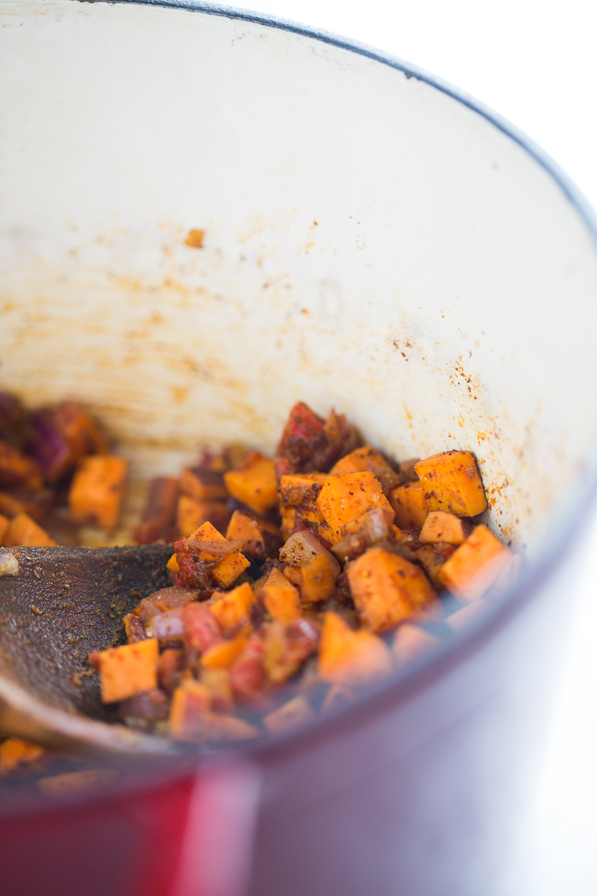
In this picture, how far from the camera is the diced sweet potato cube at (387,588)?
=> The picture puts the diced sweet potato cube at (387,588) at a depth of 0.204 m.
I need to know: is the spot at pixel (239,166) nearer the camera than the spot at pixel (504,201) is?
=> no
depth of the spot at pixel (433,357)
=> From the lens, the spot at pixel (433,357) is about 0.240 m away.
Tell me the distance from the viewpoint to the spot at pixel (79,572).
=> In this image, the depth of the spot at pixel (79,572) is roughly 0.260 m.
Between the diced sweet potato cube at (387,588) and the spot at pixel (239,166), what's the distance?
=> In the real scene, the diced sweet potato cube at (387,588) and the spot at pixel (239,166) are separated by 0.129 m, point to point.
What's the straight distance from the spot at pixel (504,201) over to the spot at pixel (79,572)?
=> Straight-line distance, the spot at pixel (504,201) to the spot at pixel (79,572): 0.150 m.
